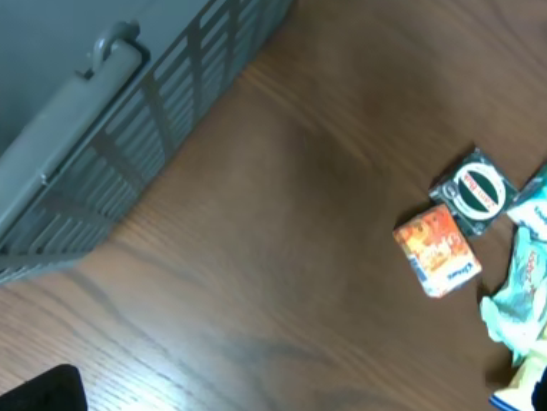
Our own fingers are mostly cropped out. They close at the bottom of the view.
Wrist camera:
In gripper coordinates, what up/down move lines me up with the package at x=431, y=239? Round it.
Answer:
Down 13 cm.
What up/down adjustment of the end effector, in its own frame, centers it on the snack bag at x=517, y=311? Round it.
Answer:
Down 19 cm.
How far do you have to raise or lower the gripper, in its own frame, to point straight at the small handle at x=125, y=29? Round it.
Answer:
Up 6 cm.
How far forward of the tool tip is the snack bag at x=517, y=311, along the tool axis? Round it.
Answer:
29 cm.
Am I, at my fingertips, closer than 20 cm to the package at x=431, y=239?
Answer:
Nope.
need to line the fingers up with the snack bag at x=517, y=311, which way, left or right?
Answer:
Right.
